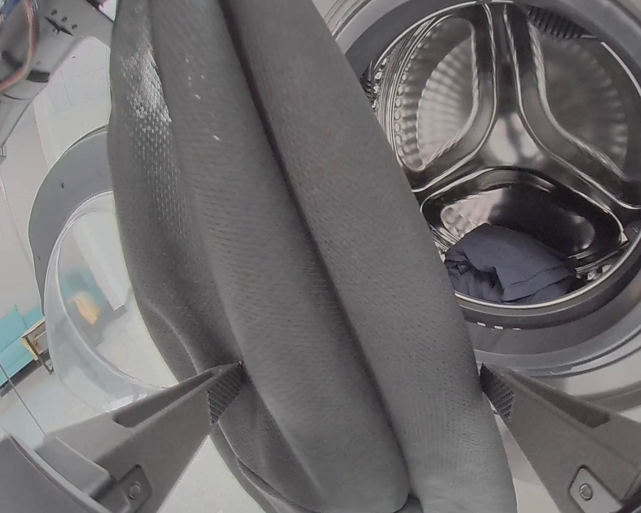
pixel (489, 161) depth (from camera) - 35 cm
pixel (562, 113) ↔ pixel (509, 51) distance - 12 cm
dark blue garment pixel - (505, 265)
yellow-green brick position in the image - not in this picture
